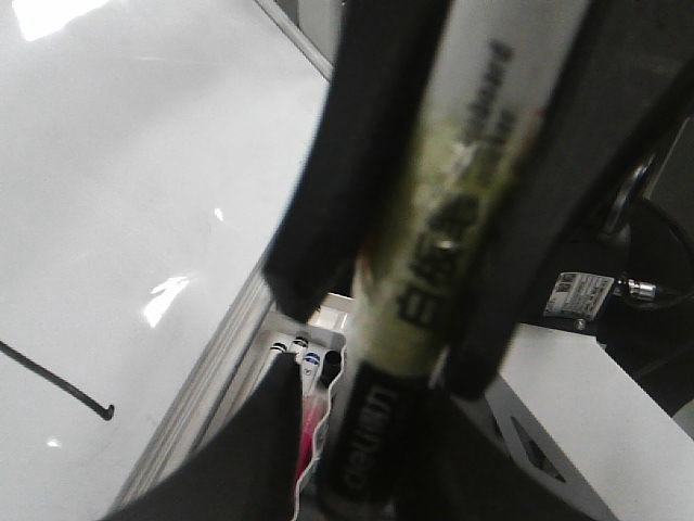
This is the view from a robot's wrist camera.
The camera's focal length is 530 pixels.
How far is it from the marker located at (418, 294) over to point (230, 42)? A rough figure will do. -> 377 millimetres
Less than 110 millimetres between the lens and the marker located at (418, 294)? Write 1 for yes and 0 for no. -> 1
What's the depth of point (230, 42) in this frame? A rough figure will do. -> 401 millimetres
